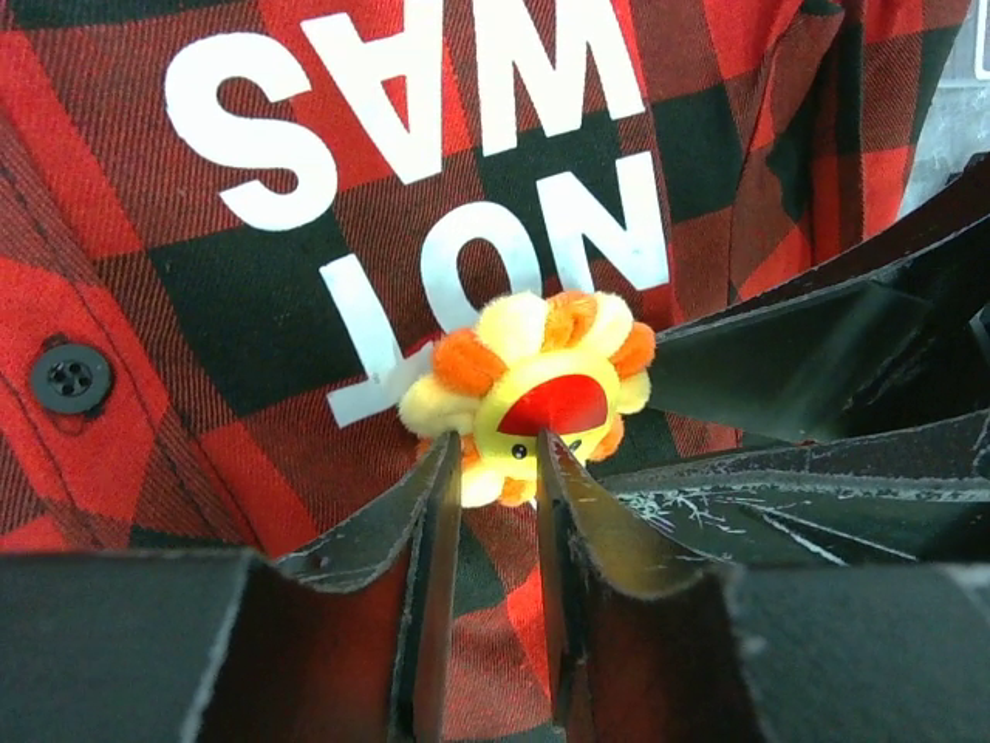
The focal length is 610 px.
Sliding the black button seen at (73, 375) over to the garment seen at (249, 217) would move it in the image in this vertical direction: up.
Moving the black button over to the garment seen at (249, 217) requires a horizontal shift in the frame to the right.
